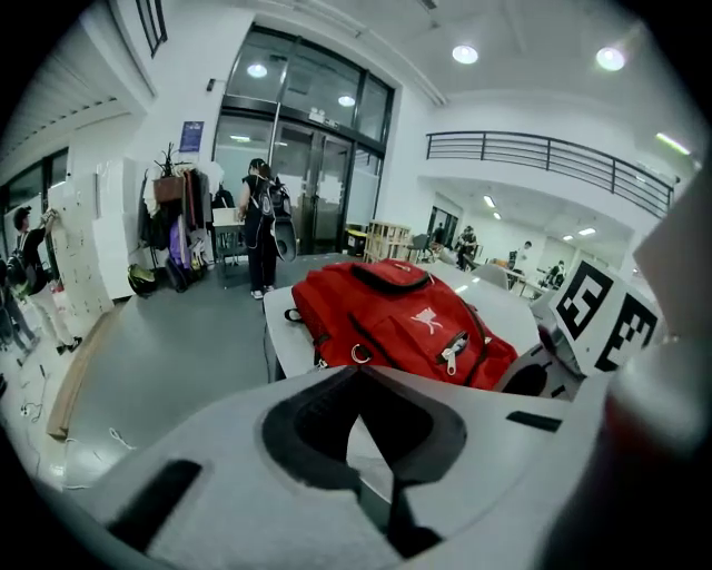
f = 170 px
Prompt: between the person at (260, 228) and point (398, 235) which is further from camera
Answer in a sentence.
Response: It's point (398, 235).

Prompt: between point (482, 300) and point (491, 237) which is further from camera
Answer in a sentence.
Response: It's point (491, 237).

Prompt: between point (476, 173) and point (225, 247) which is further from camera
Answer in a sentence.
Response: It's point (476, 173).

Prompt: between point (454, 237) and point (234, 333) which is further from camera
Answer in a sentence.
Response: It's point (454, 237).

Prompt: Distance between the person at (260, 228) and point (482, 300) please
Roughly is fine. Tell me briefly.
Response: Roughly 1.7 m in a straight line.

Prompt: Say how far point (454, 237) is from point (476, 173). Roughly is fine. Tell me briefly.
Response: Close to 2.6 m.

